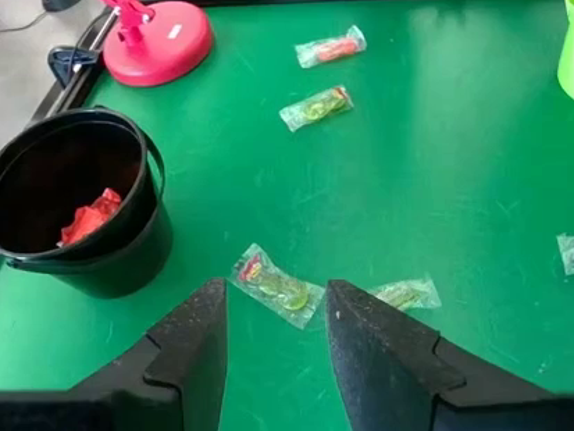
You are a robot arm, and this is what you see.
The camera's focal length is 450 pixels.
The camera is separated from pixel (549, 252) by 15 in.
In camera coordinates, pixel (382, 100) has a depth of 19 in.
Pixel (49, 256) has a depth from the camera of 12 in.
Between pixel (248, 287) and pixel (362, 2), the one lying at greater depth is pixel (362, 2).
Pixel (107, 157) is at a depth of 16 in.
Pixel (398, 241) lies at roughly 16 in from the camera.
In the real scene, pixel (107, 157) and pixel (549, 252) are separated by 15 in, point to point.
